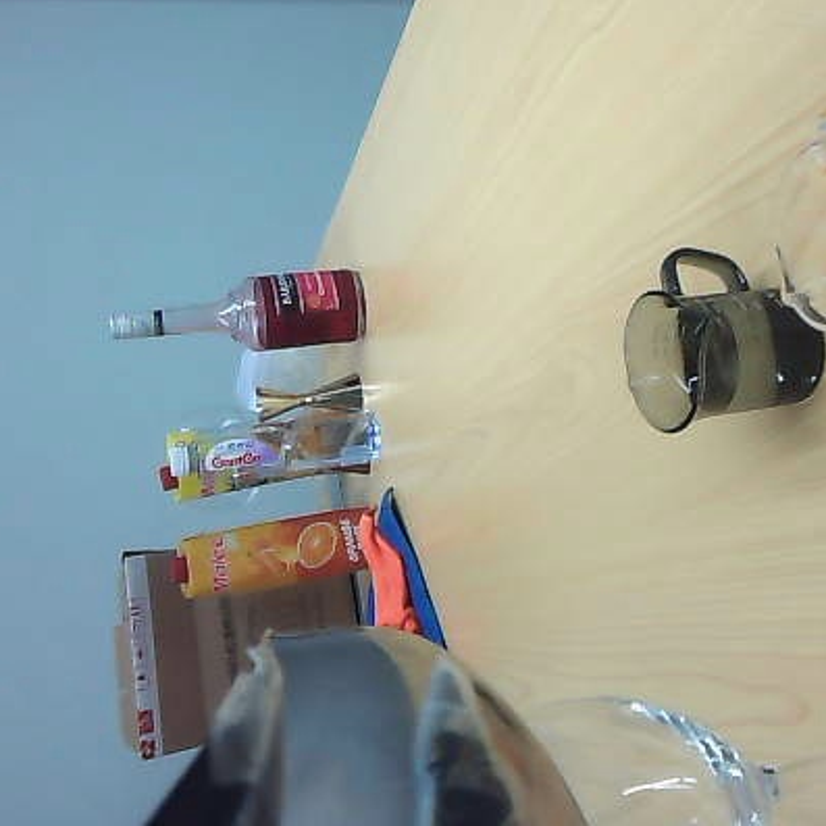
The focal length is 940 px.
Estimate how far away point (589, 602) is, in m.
0.621
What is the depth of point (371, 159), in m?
1.035
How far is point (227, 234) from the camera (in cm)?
246.6
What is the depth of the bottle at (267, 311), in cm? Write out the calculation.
True size ≈ 29.0 cm
Opposite edges: (110, 328), (363, 302)
Size in the image = √((363 - 110)² + (328 - 302)²) = 254 px
Distance = focal length × true size / size in the image = 940 × 29.0 / 254 = 107.3 cm
